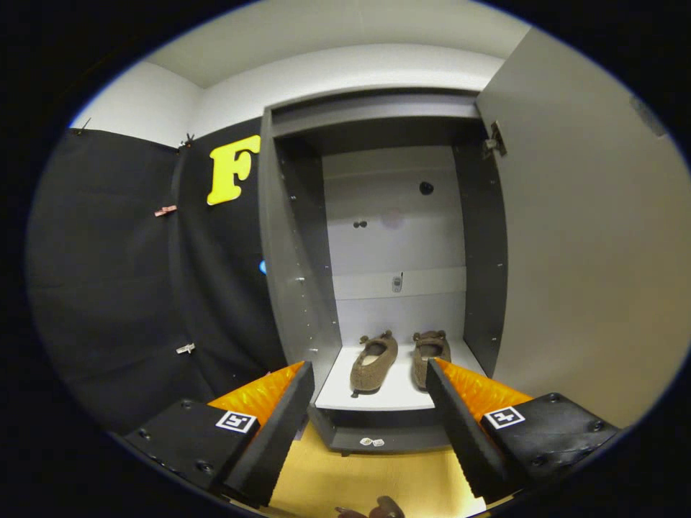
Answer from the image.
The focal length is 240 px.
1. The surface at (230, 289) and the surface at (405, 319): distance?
The distance from the surface at (230, 289) to the surface at (405, 319) is 26.3 in.
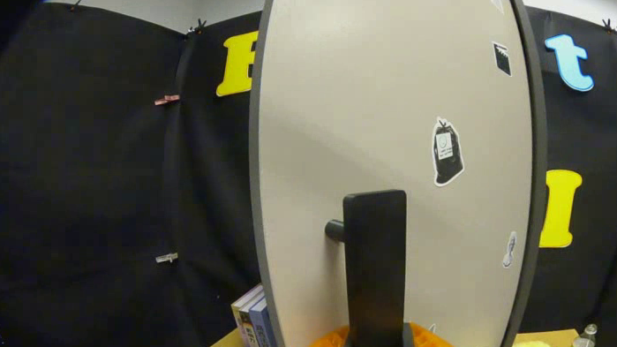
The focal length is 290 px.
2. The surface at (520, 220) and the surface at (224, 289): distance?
The distance from the surface at (520, 220) to the surface at (224, 289) is 43.0 in.
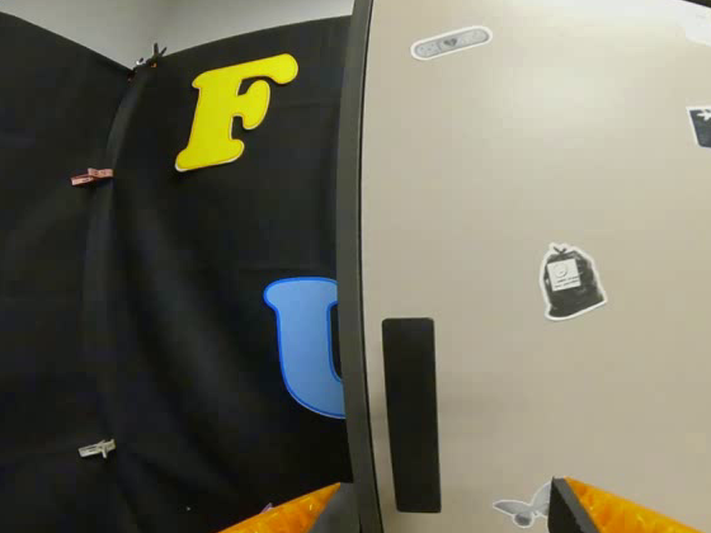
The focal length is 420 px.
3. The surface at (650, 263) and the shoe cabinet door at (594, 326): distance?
The distance from the surface at (650, 263) to the shoe cabinet door at (594, 326) is 2.3 in.
